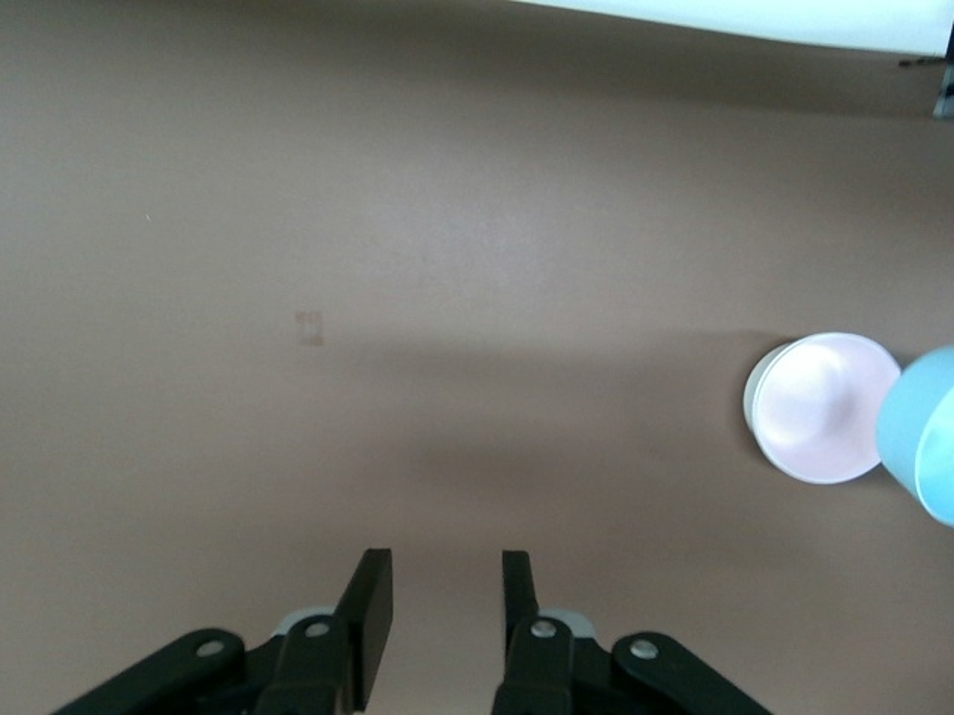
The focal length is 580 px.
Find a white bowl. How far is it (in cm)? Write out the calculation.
Location: (816, 391)
Endpoints: (799, 478), (834, 332)
Size in the image = sqrt((834 - 799)^2 + (478 - 332)^2) = 150 px
Real size: about 12.3 cm
Depth = focal length * real size / size in the image = 580 * 12.3 / 150 = 47.6 cm
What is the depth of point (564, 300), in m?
0.487
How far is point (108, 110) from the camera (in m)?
0.471
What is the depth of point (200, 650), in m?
0.106
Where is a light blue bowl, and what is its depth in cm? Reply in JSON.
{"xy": [915, 420], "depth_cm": 39.5}
